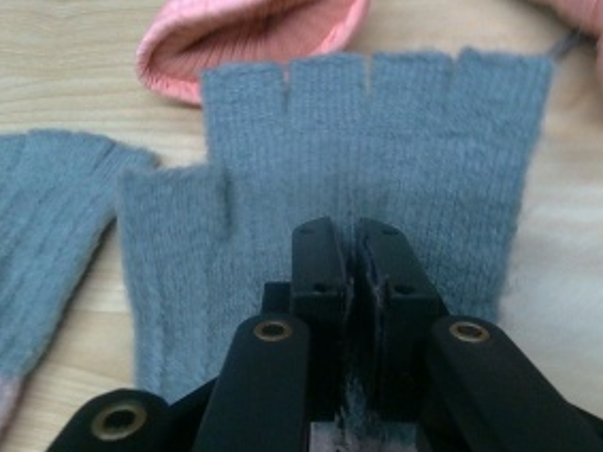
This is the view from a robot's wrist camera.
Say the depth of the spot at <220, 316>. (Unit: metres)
It's about 0.131 m away.

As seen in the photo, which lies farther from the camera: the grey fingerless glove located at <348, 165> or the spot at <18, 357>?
My answer is the spot at <18, 357>.

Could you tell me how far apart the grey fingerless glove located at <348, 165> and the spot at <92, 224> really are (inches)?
Roughly 4.8 in in a straight line.

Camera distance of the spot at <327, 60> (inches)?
4.4 in, roughly.

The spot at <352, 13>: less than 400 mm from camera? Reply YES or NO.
YES.

